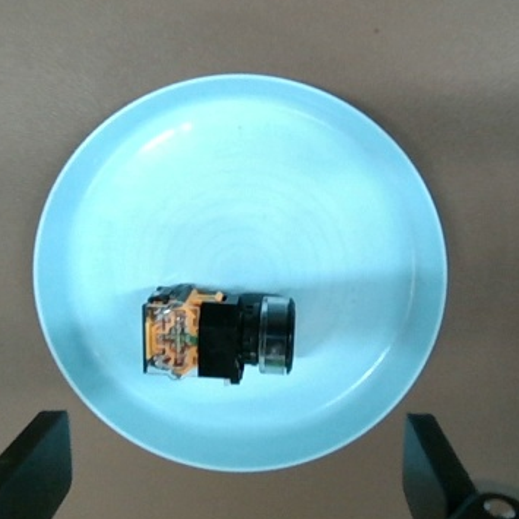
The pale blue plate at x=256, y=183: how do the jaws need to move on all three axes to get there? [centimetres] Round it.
right 0 / up 7 / forward 10
